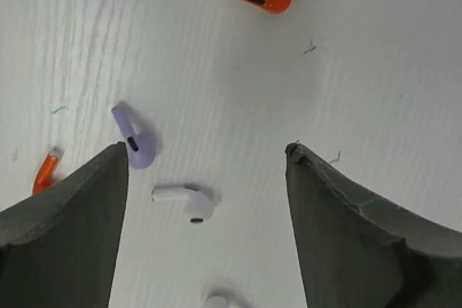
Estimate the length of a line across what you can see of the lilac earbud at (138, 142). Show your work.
Real size ≈ 3.1 cm
Endpoints: (126, 107), (147, 166)
Size in the image = √((147 - 126)² + (166 - 107)²) = 63 px
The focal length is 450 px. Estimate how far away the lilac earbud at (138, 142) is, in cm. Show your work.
Depth = focal length × real size / size in the image = 450 × 3.1 / 63 = 22.1 cm
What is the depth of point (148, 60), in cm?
21.2
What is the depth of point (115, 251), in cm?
12.9
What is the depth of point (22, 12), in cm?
20.9
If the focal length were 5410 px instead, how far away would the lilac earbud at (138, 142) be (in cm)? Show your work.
Depth = focal length × real size / size in the image = 5410 × 3.1 / 63 = 266.2 cm
